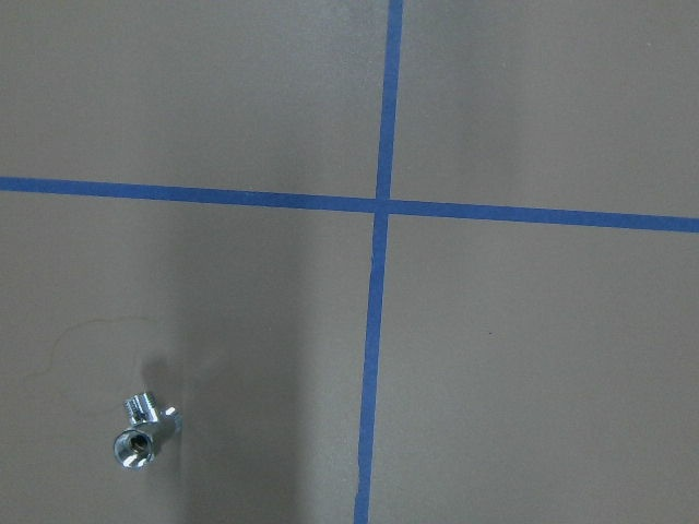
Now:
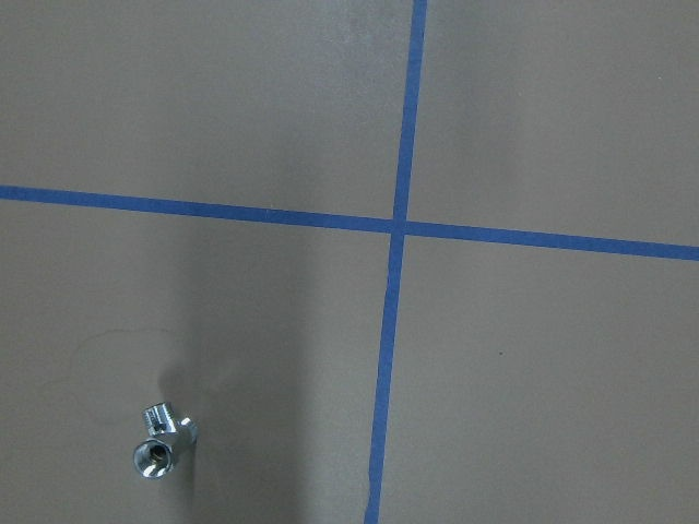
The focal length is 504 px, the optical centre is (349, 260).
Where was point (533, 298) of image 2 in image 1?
[523, 276]
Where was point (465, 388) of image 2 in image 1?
[455, 369]
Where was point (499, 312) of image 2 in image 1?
[488, 291]
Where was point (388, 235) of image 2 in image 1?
[371, 214]
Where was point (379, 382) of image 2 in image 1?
[366, 366]
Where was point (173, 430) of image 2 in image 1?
[155, 420]
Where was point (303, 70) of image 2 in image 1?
[278, 47]
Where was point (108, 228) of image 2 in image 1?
[85, 216]
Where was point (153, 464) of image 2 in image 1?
[134, 454]
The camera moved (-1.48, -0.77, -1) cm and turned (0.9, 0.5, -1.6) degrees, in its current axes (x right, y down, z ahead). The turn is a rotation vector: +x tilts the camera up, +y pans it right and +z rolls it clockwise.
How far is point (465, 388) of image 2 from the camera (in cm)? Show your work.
Match in image 1: (455, 369)
Lens distortion: small
Corrected for the turn = (455, 369) rotated by (-0.9, -0.5, 1.6) degrees = (448, 380)
Shift in x = 448 − 465 = -17 px
Pixels from centre = 448 − 349 = 99 px
Depth = (focal length × move right − pixels from centre × move ahead) / shift = (504 × (-1.48) − 99 × (-1)) / (-17) = (-745.92 − (-99)) / (-17) = -646.92 / (-17) = 38.1 cm
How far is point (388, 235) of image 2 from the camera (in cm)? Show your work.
Match in image 1: (371, 214)
Lens distortion: small
Corrected for the turn = (371, 214) rotated by (-0.9, -0.5, 1.6) degrees = (368, 223)
Shift in x = 368 − 388 = -20 px
Pixels from centre = 368 − 349 = 19 px
Depth = (focal length × move right − pixels from centre × move ahead) / shift = (504 × (-1.48) − 19 × (-1)) / (-20) = (-745.92 − (-19)) / (-20) = -726.92 / (-20) = 36.3 cm
